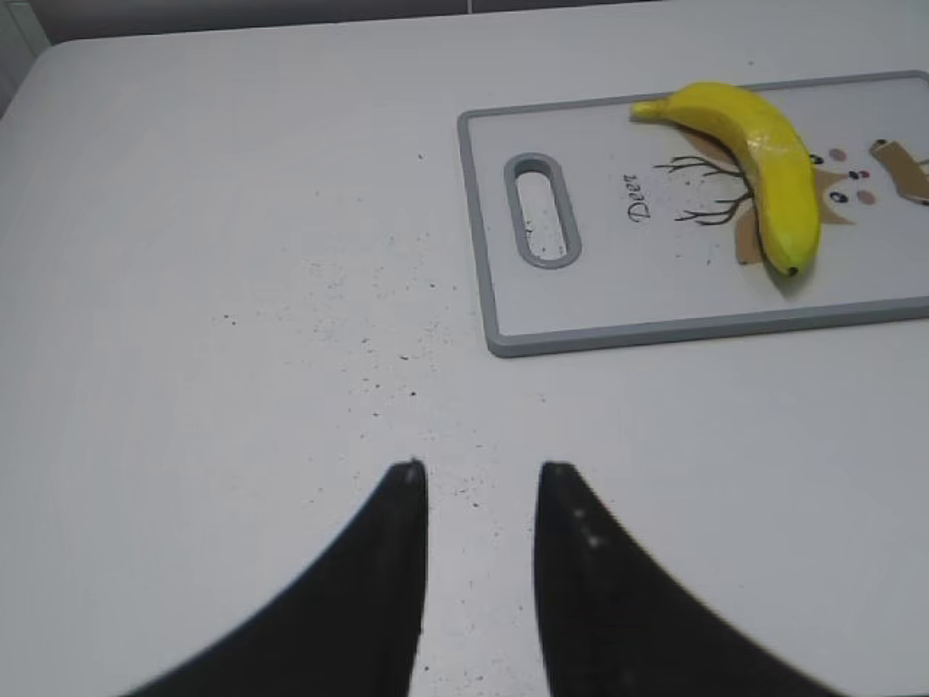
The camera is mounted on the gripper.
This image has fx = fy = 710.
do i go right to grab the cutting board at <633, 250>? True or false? True
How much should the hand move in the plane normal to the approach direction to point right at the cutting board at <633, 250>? Right by 9.8 centimeters, then down by 3.8 centimeters
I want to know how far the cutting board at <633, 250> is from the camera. Approx. 44.3 centimeters
